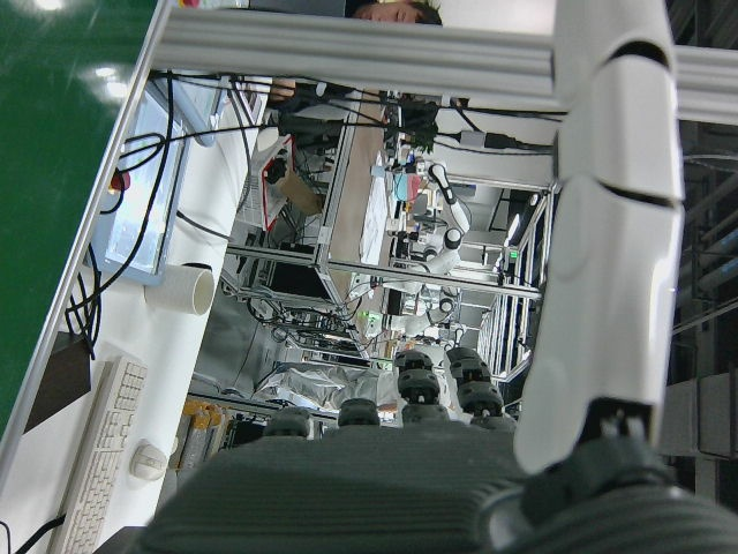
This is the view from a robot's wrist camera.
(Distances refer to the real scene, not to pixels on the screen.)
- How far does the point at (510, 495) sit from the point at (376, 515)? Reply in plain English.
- The distance separating the point at (376, 515) and the point at (510, 495) is roughly 2.3 cm.
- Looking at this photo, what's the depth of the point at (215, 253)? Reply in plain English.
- The range from the camera to the point at (215, 253) is 120.6 cm.
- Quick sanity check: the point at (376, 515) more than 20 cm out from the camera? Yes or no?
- no
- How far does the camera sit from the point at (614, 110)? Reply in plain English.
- The point at (614, 110) lies at roughly 9.3 cm from the camera.
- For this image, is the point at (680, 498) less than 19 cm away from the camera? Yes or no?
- yes
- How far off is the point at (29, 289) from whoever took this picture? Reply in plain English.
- From the viewpoint of this photo, the point at (29, 289) is 30.6 cm away.
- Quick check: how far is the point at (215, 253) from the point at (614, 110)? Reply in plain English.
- The distance of the point at (215, 253) from the point at (614, 110) is about 118.1 cm.
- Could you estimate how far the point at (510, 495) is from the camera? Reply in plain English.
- The camera's distance to the point at (510, 495) comes out to 9.1 cm.
